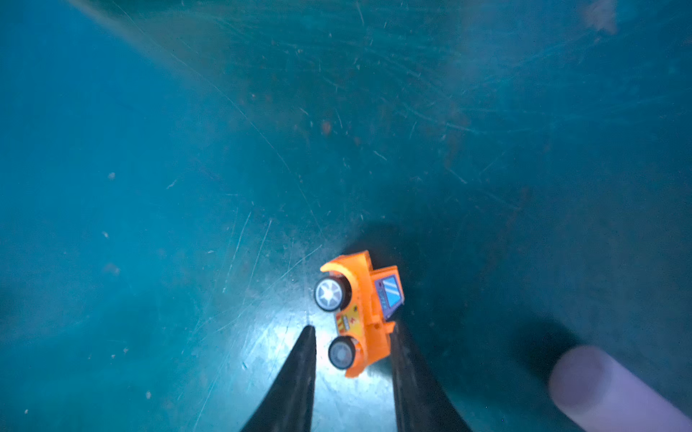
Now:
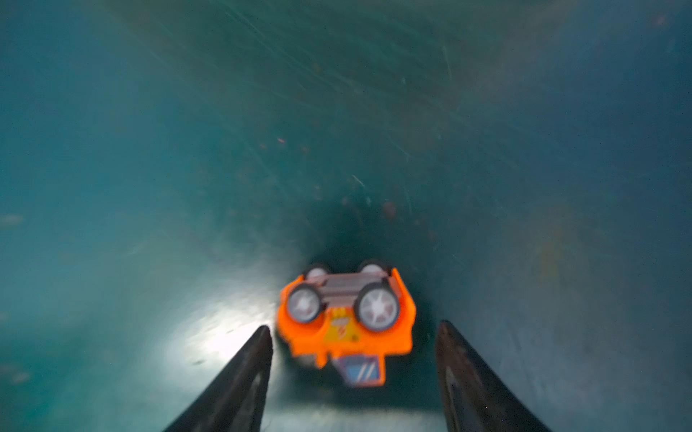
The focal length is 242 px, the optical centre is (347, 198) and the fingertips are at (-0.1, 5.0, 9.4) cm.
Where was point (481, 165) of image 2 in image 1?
[391, 80]
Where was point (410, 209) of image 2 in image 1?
[341, 124]
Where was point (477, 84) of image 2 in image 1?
[383, 23]
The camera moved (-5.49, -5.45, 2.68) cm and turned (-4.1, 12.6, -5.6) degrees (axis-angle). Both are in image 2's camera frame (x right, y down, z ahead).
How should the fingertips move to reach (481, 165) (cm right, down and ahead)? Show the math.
Match in image 1: (391, 80)
Lens distortion: small
With the camera's turn undone = (391, 80) rotated by (4.1, -12.6, 5.6) degrees = (350, 63)
Shift in x = 350 − 481 = -131 px
Pixels from centre = 350 − 347 = 3 px
Depth = (focal length × move right − pixels from centre × move ahead) / shift = (242 × (-5.49) − 3 × 2.68) / (-131) = (-1328.58 − 8.04) / (-131) = -1336.62 / (-131) = 10.2 cm
Right of the camera = (x − centre x) × depth / focal length = (481 − 347) × 10.2 / 242 = 5.6 cm
Down from the camera = (y − centre y) × depth / focal length = (165 − 198) × 10.2 / 242 = -1.4 cm
Offset = (right, down, depth) − fingertips = (5.6, -1.4, 10.2) − (-0.1, 5.0, 9.4) = (5.7, -6.4, 0.8) cm
Is that point where the fingertips would close? no
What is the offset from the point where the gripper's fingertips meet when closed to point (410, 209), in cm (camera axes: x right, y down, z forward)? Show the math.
Match in image 1: (341, 124)
Lens distortion: small
With the camera's turn undone = (341, 124) rotated by (4.1, -12.6, 5.6) degrees = (294, 99)
Shift in x = 294 − 410 = -116 px
Pixels from centre = 294 − 347 = -53 px
Depth = (focal length × move right − pixels from centre × move ahead) / shift = (242 × (-5.49) − (-53) × 2.68) / (-116) = (-1328.58 − (-142.04)) / (-116) = -1186.54 / (-116) = 10.2 cm
Right of the camera = (x − centre x) × depth / focal length = (410 − 347) × 10.2 / 242 = 2.7 cm
Down from the camera = (y − centre y) × depth / focal length = (209 − 198) × 10.2 / 242 = 0.5 cm
Offset = (right, down, depth) − fingertips = (2.7, 0.5, 10.2) − (-0.1, 5.0, 9.4) = (2.8, -4.5, 0.8) cm
Is that point where the fingertips would close? no
